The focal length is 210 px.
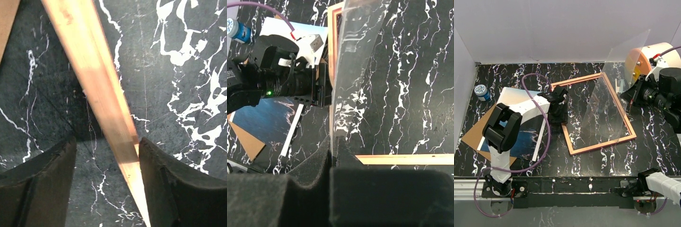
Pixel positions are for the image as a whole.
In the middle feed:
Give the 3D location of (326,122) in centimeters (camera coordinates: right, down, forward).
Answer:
(-3.9, 2.5, 56.3)

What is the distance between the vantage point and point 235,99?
339 mm

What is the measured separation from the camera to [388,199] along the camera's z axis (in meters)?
0.031

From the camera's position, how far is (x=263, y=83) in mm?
363

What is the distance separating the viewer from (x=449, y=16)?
44.8 centimetres

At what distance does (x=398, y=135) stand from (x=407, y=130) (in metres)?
0.023

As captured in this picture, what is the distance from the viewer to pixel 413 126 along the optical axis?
1.490 ft

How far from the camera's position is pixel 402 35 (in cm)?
49.3

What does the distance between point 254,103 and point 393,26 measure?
37.4 centimetres

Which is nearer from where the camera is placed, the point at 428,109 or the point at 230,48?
the point at 428,109

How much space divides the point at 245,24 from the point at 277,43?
561 millimetres

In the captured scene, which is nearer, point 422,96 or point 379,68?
point 422,96

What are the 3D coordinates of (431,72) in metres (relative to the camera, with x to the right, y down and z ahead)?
(0.203, -0.092, 0.451)

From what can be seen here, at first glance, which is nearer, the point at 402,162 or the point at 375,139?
the point at 402,162

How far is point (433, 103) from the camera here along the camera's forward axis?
1.446 ft

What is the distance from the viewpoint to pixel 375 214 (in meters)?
0.030

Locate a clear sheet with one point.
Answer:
(352, 56)

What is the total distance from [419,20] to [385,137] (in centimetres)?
28.8
